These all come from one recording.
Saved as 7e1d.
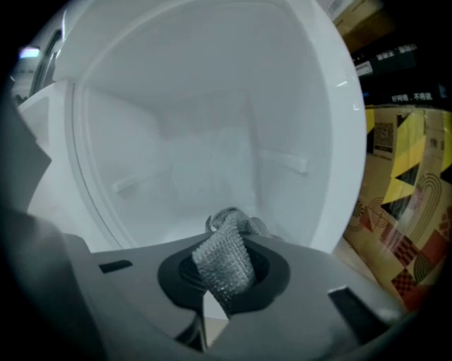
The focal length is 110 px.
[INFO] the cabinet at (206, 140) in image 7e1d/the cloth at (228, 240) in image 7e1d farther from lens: the cabinet
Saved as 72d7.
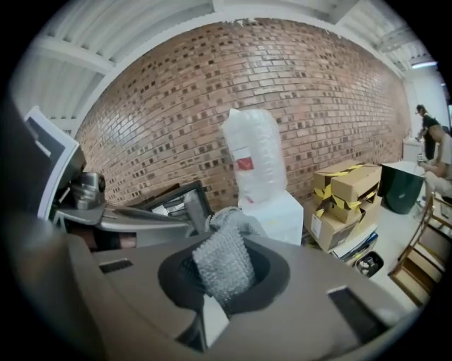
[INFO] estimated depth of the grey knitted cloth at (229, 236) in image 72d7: 8.1 cm
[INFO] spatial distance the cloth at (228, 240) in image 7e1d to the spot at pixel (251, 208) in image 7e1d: 16.5 cm
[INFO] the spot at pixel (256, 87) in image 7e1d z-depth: 16.7 cm
